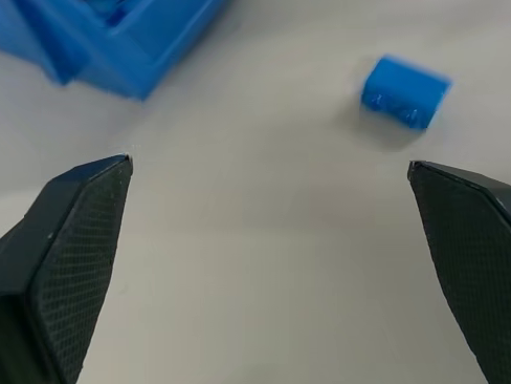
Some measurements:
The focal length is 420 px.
The loose block at pixel 406,90 is at a depth of 6.9 in.
Edge to edge, the loose block at pixel 406,90 spans 1.3 in.
